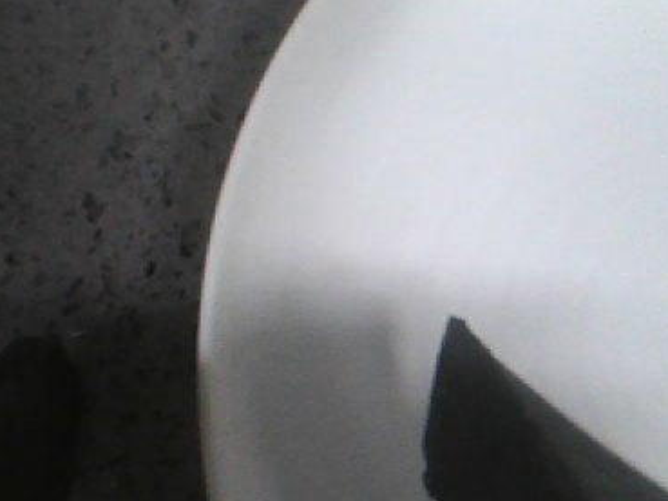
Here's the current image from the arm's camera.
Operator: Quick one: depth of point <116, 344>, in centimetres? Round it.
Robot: 13 centimetres
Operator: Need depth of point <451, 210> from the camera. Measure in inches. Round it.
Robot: 6 inches
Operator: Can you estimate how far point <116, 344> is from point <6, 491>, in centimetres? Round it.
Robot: 4 centimetres
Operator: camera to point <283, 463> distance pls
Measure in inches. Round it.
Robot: 5 inches
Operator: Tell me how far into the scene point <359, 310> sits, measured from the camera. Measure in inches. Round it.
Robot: 6 inches
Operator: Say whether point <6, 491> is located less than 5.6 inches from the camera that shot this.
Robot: yep
